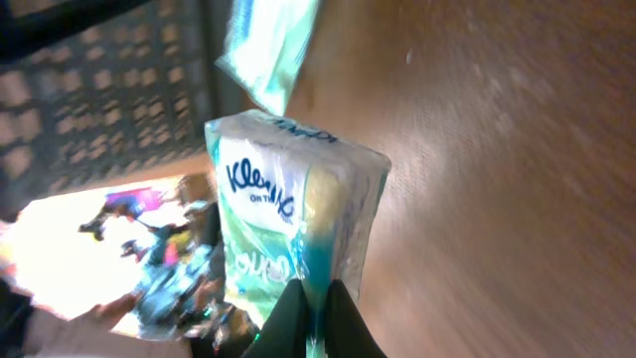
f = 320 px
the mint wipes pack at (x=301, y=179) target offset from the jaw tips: 0.1in to the left; 1.4in up; 0.1in forward
